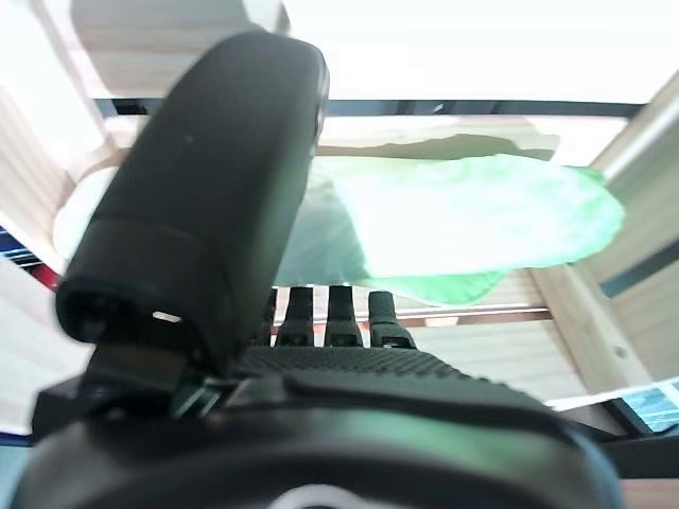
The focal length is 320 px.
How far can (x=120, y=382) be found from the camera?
0.047 metres

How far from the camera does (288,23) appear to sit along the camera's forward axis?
13.5 cm

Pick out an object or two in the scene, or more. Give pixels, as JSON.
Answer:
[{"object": "cabbage", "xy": [467, 228]}]

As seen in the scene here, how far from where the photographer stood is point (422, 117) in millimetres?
172

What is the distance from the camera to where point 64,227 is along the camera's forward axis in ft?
0.499
